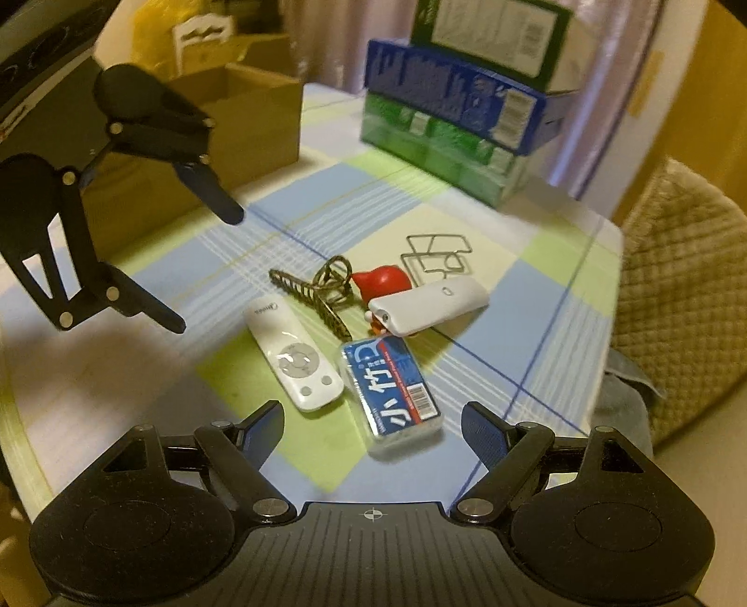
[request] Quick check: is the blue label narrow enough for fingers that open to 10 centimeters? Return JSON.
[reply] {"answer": true}
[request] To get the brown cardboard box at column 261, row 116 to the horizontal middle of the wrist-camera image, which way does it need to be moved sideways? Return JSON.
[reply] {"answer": "right"}
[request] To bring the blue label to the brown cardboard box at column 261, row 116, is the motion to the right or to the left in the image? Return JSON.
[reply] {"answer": "left"}
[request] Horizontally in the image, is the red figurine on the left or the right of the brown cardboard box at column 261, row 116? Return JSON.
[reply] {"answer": "right"}
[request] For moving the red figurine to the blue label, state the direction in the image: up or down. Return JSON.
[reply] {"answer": "down"}
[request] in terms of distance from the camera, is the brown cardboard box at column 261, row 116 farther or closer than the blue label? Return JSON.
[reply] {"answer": "farther"}
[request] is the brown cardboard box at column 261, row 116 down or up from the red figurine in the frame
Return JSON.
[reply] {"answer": "up"}
